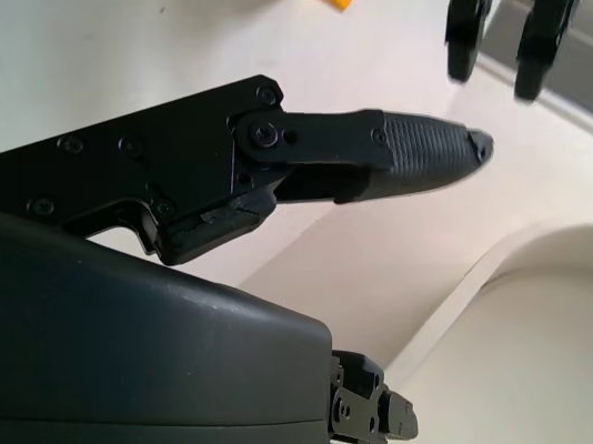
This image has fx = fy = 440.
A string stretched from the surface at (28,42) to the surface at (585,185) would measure 46.5in.
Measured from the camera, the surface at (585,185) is 41.4in away.
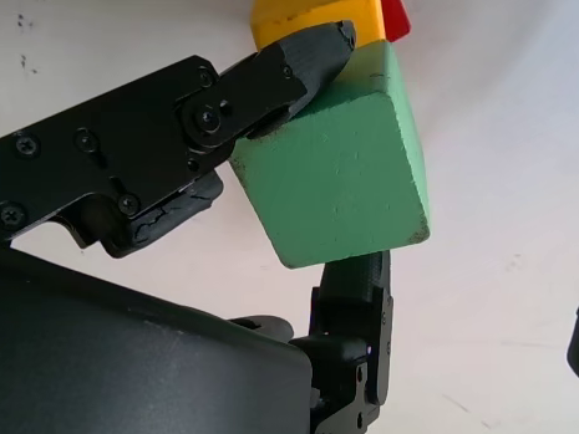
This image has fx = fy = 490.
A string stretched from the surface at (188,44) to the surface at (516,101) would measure 7.6in.
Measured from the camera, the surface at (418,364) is 18.4in away.
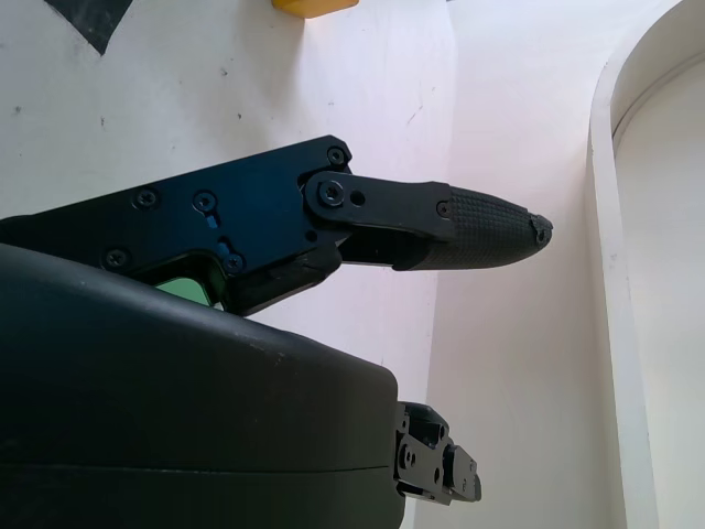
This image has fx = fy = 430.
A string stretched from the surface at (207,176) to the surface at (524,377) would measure 29.7in.
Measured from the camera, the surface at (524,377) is 29.1in away.
